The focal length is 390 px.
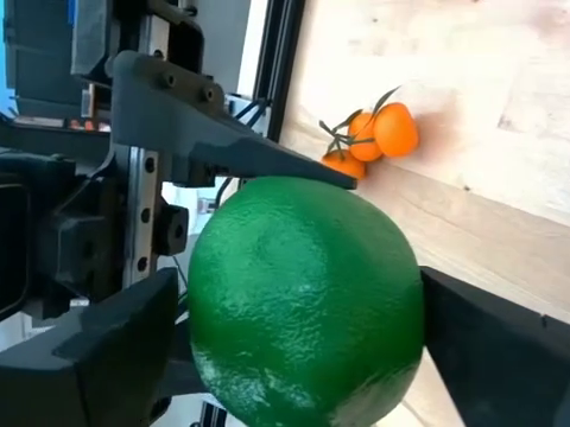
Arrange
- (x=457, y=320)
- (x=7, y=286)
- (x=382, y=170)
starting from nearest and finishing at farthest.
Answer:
(x=457, y=320)
(x=7, y=286)
(x=382, y=170)

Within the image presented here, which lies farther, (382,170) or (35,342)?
(382,170)

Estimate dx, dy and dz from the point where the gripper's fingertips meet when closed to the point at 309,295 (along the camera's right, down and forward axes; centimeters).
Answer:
(0.3, -0.2, -3.0)

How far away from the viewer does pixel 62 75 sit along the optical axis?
12.060ft

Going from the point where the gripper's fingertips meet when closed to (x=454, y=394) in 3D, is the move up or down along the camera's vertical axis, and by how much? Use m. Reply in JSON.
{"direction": "down", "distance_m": 0.022}

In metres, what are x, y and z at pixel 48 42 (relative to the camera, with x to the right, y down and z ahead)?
(-2.315, -1.676, 3.556)

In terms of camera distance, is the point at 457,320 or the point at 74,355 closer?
the point at 74,355

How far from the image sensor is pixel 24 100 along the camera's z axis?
12.012ft

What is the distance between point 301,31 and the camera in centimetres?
49.8

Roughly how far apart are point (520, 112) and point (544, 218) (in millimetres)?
71

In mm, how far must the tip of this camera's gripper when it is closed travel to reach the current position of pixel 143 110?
70

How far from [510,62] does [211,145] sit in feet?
0.79

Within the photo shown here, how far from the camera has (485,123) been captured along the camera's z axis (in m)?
0.28

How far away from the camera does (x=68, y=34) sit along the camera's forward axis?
11.735 ft

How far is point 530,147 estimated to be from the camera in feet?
0.84

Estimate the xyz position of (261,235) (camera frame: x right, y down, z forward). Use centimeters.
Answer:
(-0.5, 0.5, 8.7)

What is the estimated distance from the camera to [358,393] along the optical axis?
3.15 inches

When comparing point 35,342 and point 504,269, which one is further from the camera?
point 504,269

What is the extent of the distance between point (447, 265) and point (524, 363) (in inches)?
9.94

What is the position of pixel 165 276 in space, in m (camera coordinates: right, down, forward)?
(-0.031, 0.016, 0.096)

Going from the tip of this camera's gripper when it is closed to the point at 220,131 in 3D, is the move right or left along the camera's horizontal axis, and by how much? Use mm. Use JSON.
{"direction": "left", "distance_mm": 23}

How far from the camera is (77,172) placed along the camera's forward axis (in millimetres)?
137

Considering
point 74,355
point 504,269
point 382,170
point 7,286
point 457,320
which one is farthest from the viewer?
point 382,170

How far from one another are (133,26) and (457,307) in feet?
0.44

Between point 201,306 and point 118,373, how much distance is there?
2.4 centimetres

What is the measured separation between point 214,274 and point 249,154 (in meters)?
0.05

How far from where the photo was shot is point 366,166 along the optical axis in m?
0.39
